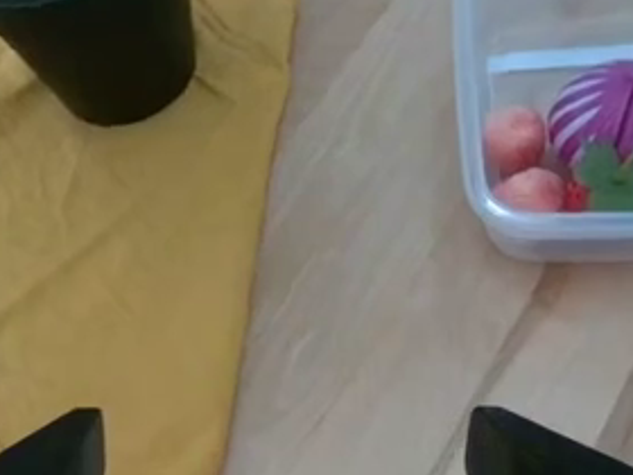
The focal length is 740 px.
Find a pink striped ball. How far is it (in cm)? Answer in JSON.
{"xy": [629, 100], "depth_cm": 29.0}
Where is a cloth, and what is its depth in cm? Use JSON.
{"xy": [75, 229], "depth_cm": 37.2}
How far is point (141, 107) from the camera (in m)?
0.390
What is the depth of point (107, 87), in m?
0.370
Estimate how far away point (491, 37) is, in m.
0.372
